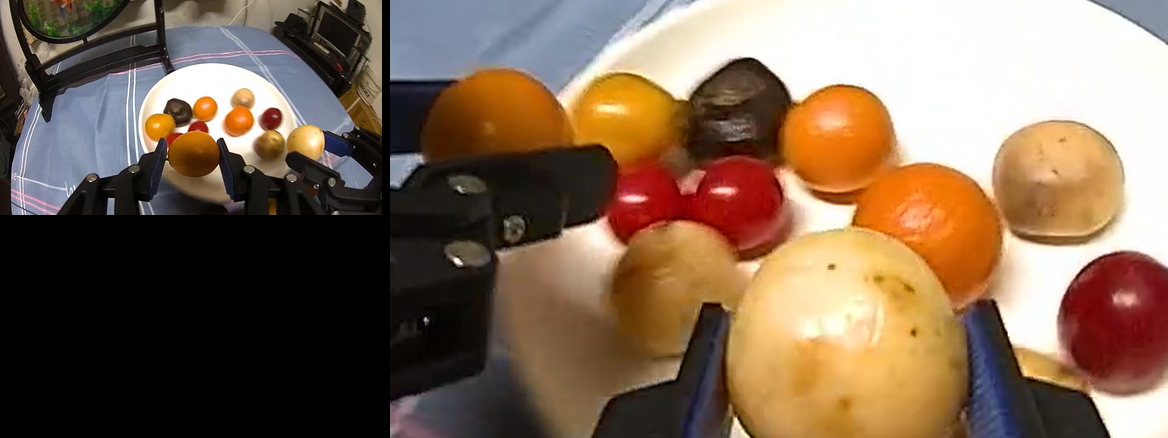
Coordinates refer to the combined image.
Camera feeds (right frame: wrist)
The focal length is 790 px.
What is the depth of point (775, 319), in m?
0.104
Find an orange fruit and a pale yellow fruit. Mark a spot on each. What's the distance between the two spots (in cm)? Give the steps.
Orange fruit: pixel (495, 117), depth ≈ 15.6 cm
Pale yellow fruit: pixel (848, 358), depth ≈ 9.9 cm
Gap in the image plane ≈ 8.2 cm
Depth gap = 15.6 - 9.9 = 5.7 cm
Straight-line distance = √(gap in the image plane² + depth gap²) = √(8.2² + 5.7²) = 10.0 cm
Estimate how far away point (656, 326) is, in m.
0.218
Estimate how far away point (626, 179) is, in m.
0.251
